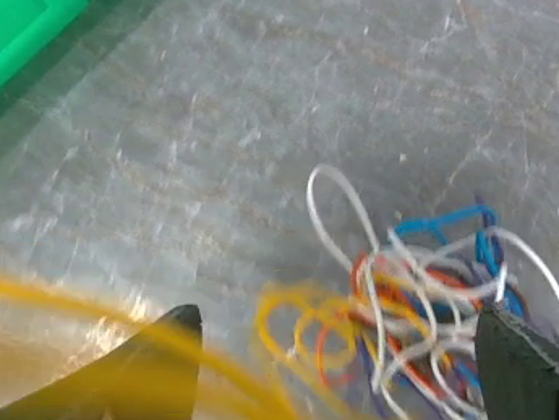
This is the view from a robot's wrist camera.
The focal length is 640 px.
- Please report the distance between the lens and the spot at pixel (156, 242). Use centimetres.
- 27.2 cm
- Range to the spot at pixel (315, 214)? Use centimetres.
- 27.0 cm
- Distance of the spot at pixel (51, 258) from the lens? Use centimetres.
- 27.3 cm
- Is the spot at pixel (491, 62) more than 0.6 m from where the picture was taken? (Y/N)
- N
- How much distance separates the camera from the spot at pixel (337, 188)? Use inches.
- 10.7 in
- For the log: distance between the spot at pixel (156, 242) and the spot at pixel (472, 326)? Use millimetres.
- 134 mm
